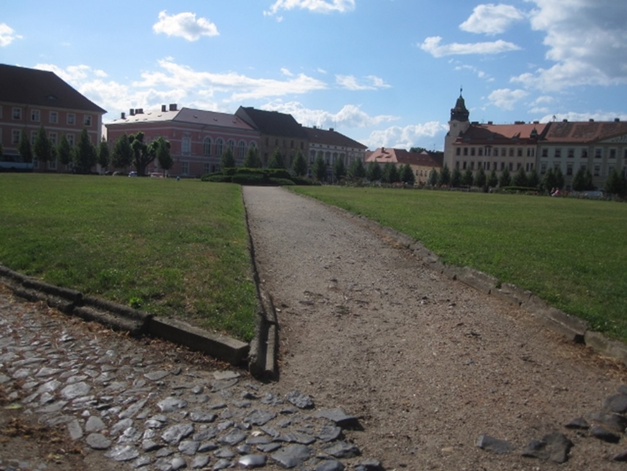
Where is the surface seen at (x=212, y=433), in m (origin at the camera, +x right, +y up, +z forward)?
(-0.78, -1.52, 4.68)

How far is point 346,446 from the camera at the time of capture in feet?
15.0

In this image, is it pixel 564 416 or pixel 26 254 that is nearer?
pixel 564 416

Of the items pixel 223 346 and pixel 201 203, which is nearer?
pixel 223 346

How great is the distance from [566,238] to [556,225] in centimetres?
482

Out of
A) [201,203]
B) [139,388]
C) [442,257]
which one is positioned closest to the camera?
[139,388]

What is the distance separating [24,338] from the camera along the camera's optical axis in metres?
6.73

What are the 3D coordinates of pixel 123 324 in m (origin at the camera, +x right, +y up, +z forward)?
(-2.17, -1.02, 6.92)

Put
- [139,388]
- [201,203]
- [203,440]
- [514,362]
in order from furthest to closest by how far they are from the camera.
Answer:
1. [201,203]
2. [514,362]
3. [139,388]
4. [203,440]

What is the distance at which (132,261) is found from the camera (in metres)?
9.30

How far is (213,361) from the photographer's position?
6.15 metres

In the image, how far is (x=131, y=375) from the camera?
5785 mm

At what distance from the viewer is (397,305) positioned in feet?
29.3

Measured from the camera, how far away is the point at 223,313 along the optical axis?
7.11 m

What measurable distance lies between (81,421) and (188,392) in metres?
0.96

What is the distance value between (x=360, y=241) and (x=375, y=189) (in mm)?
47579

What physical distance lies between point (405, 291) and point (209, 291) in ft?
11.4

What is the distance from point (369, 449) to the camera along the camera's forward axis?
181 inches

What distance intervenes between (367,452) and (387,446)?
0.21 m

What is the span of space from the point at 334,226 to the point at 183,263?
30.5ft

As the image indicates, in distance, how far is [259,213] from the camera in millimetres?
22344

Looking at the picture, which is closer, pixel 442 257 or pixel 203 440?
pixel 203 440

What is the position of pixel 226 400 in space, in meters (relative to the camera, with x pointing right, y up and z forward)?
(-0.76, -1.44, 5.30)
